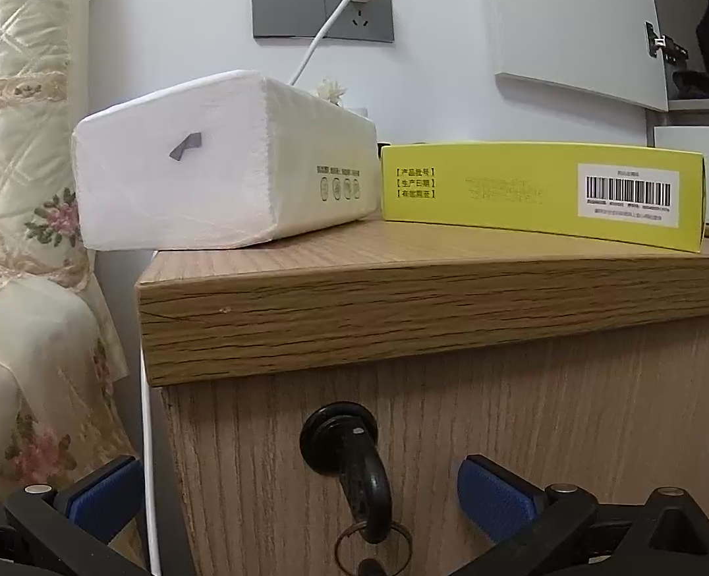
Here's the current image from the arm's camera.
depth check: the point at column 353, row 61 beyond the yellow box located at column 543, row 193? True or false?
true
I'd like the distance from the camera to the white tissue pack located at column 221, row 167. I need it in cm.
14.9
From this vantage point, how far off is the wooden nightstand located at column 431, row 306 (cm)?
12.6
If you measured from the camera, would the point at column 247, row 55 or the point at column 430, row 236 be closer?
point at column 430, row 236
